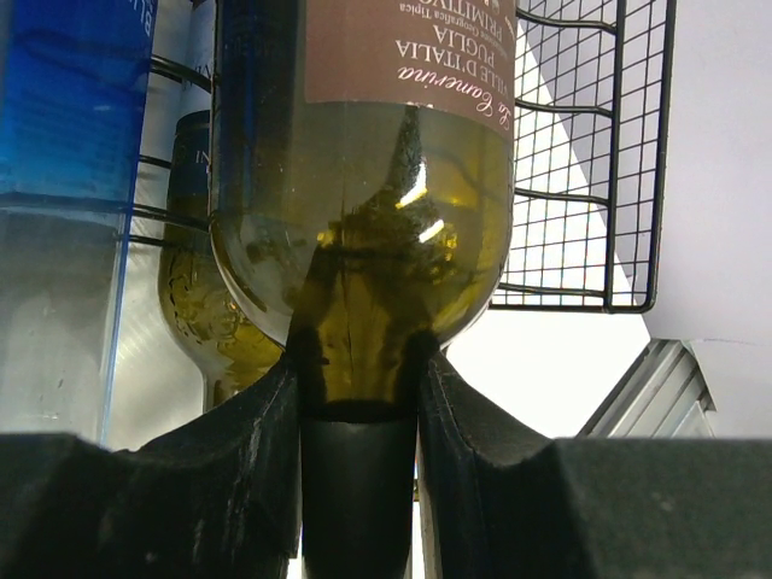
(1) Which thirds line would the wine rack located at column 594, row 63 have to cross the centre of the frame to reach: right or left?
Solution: left
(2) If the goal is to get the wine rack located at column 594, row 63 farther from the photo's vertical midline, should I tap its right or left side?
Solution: left
